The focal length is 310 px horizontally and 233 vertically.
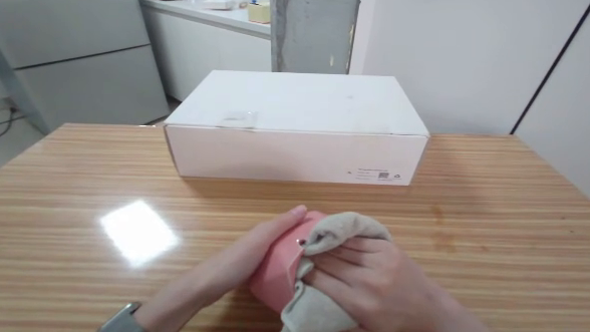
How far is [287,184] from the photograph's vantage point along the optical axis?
1.626 ft

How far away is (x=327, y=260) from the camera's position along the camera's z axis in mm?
300

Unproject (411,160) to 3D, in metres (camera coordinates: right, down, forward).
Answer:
(0.159, -0.010, 0.438)

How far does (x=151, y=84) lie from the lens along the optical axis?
5.273ft

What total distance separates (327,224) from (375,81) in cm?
36.8

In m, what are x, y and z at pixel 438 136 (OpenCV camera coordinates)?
(0.277, -0.074, 0.600)

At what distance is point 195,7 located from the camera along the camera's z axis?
1083 mm

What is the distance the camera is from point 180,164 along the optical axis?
0.48 metres

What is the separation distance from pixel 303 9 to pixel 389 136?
19.70 inches

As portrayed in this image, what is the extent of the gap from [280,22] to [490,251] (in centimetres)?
73.5

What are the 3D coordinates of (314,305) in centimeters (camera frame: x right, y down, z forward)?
(1.5, 12.6, 26.8)

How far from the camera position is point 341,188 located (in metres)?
0.49

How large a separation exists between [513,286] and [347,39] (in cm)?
58.5

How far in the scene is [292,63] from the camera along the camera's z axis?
802 millimetres

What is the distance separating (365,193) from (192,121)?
27.7 centimetres

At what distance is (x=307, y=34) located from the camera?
689 mm

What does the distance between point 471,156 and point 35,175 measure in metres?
0.69

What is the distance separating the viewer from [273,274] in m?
0.29
